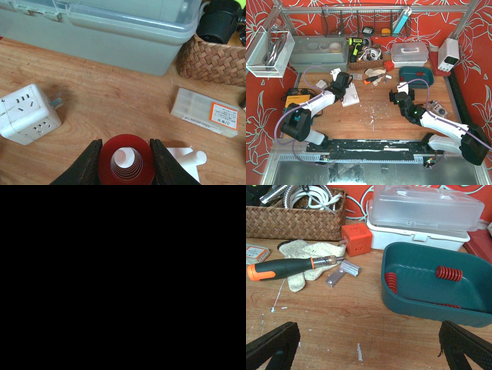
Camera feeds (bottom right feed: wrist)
### Depth to the screwdriver at (288, 266), please. Round it.
Approx. 0.30 m

### How far ahead of the fingertips is the glove at (311, 254), measured along the gripper's pointing direction? Round it.
Approx. 0.27 m

### Determine how far the end effector tips are from the wicker basket at (292, 217). Round it.
Approx. 0.36 m

### The white lidded box at (426, 215) — depth? Round it.
Approx. 0.34 m

